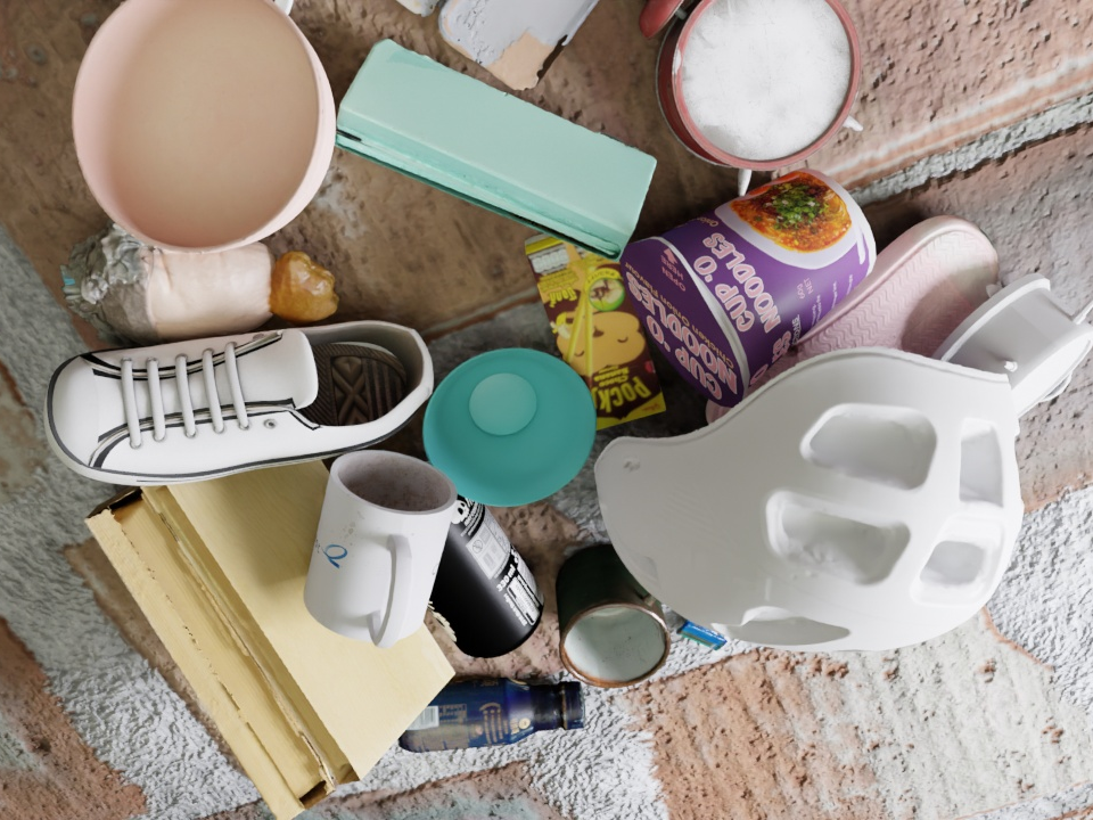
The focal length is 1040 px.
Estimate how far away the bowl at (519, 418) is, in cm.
74.5
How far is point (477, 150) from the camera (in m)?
0.604
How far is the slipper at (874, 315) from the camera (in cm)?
72.2
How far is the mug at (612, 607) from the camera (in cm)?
81.4
